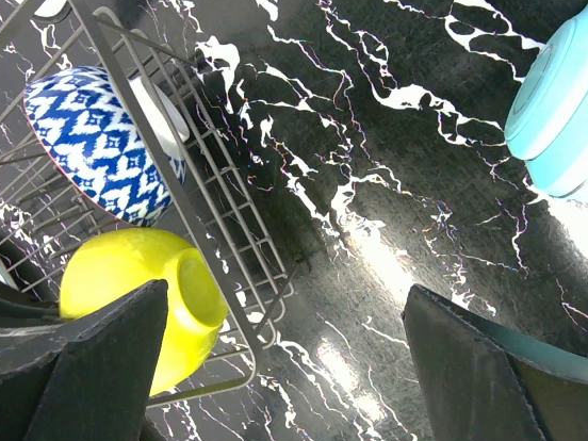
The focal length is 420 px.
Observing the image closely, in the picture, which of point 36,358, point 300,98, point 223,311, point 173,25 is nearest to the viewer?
point 36,358

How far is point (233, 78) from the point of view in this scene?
316 mm

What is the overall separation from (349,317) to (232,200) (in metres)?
0.132

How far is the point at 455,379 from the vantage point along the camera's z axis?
0.103 m

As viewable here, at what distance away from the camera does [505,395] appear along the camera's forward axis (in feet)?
0.259

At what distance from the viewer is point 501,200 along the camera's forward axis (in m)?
0.263

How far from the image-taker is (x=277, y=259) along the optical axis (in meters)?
0.344

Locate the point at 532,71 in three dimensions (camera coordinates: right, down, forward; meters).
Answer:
(0.118, -0.073, 0.210)

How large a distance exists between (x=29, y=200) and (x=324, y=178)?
361 millimetres

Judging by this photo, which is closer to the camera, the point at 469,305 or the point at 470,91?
the point at 470,91

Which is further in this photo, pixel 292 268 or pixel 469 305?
pixel 292 268

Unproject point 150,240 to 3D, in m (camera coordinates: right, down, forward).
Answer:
(-0.086, 0.012, 0.247)

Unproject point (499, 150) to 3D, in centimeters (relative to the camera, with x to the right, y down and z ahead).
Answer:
(12.4, -4.2, 25.6)

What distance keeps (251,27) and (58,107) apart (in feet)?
0.474

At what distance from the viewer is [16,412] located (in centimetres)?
6.6

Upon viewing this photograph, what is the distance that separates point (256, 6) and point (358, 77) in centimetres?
8.9

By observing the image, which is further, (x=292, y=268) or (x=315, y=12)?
(x=292, y=268)

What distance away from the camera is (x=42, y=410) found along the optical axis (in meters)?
0.073

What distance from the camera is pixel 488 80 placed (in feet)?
0.812

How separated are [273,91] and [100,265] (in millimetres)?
169

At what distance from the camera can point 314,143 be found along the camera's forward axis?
0.304 meters

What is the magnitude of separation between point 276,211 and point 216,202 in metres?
0.056

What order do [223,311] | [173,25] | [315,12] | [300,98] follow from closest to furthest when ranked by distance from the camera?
[223,311] < [315,12] < [300,98] < [173,25]
